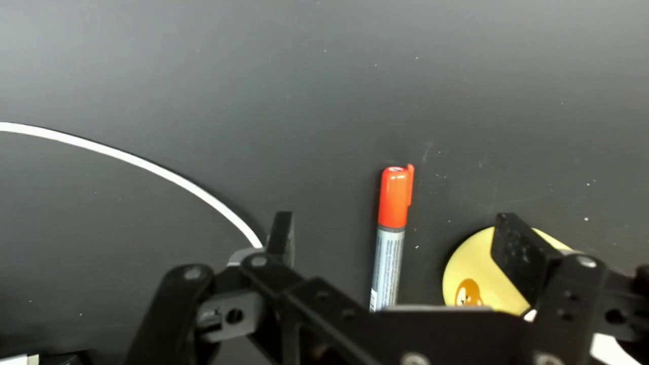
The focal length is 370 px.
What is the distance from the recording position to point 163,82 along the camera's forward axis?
0.710 feet

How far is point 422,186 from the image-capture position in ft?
0.811

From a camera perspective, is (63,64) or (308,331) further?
(63,64)

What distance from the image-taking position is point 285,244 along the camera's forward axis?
128 mm

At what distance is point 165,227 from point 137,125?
0.067 meters

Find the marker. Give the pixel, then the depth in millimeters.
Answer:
(389, 243), 243 millimeters

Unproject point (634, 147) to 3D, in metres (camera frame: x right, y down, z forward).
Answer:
(0.206, -0.025, 0.249)

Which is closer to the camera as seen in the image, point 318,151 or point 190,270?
point 190,270

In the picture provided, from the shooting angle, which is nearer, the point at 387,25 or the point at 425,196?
the point at 387,25

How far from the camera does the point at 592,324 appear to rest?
0.083 m

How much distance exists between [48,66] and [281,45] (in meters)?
0.131

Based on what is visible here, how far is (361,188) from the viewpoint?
0.803ft

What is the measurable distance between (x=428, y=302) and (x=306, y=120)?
16.2cm

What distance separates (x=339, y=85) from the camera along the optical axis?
22.4 cm

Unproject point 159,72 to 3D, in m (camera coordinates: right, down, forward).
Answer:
(-0.096, -0.064, 0.214)

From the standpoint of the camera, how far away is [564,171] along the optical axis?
0.824 feet

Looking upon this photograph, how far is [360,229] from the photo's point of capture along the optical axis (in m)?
0.253

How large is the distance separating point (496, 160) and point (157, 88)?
0.710ft
